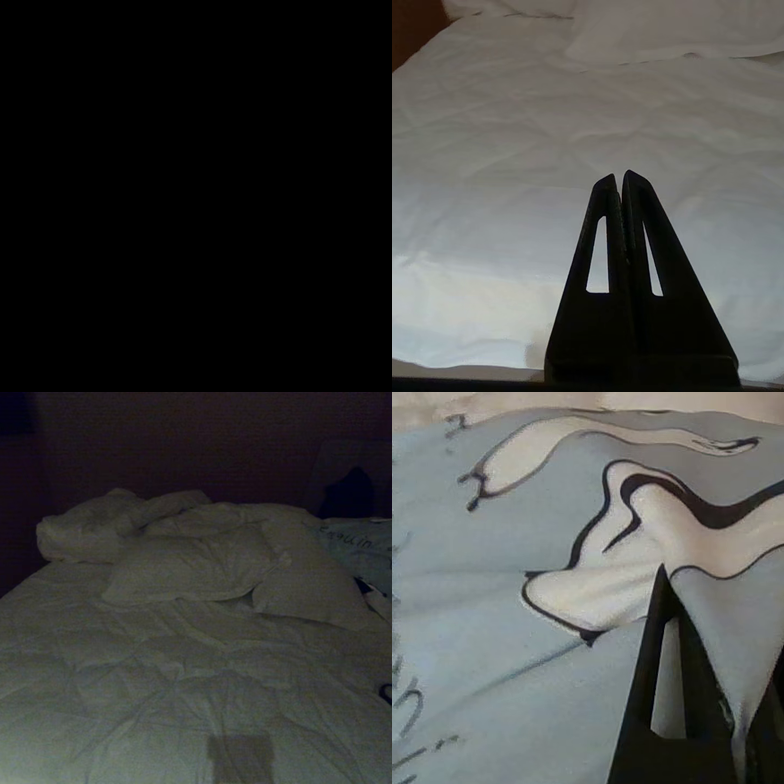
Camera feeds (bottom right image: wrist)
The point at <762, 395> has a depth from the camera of 94.0cm.
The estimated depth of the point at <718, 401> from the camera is 90.7cm.
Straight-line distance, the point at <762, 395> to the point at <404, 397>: 75.3cm.
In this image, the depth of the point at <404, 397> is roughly 128.0cm.
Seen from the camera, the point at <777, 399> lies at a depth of 94.5cm.
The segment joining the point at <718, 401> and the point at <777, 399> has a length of 11.9cm.
